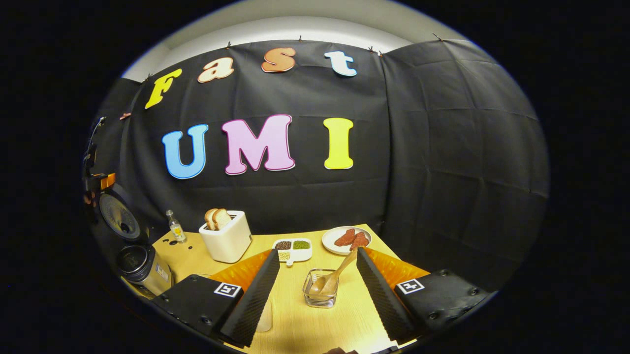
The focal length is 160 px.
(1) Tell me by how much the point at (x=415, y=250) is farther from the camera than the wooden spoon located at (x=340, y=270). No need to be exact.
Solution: 45 cm.
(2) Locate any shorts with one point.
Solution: Not visible.
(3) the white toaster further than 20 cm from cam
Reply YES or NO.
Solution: YES.
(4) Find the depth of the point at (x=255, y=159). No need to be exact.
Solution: 72 cm.
